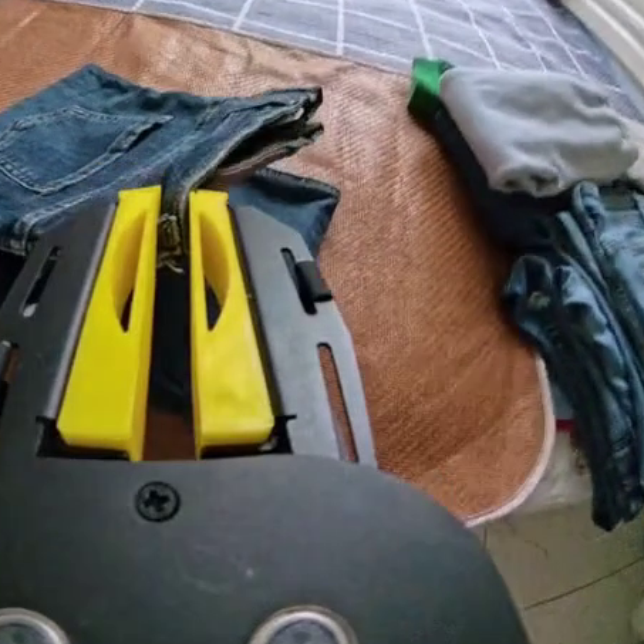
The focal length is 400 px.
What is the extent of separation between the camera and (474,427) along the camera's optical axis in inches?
18.87

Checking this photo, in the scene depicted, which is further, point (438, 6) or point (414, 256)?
point (438, 6)

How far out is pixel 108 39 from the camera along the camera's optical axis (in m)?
0.543

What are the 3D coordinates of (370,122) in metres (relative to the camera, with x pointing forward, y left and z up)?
(0.647, -0.099, 0.331)

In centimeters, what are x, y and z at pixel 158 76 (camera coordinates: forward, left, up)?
(54.6, 25.9, 41.0)

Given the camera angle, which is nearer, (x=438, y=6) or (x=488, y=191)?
(x=488, y=191)

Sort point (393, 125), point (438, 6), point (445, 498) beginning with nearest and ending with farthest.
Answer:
point (445, 498) → point (393, 125) → point (438, 6)

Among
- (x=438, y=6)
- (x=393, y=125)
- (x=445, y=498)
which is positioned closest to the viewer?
(x=445, y=498)

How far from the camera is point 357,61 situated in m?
0.728

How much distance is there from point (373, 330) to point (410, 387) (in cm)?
7.8

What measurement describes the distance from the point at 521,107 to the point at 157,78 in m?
0.617

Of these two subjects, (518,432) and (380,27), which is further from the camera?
(380,27)

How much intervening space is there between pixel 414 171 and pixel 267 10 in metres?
0.548

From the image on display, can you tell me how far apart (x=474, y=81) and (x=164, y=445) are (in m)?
0.679

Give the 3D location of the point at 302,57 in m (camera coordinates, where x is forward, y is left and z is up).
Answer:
(0.684, 0.011, 0.510)

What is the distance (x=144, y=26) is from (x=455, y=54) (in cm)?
76.4

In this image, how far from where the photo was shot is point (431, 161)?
0.645 metres

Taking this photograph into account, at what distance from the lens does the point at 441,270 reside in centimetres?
55.5

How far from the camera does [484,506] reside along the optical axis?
445 millimetres

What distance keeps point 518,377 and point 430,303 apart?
15.7 cm

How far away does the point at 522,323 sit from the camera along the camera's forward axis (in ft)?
1.786

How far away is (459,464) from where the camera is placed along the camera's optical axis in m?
0.458

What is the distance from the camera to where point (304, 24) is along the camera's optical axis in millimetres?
751
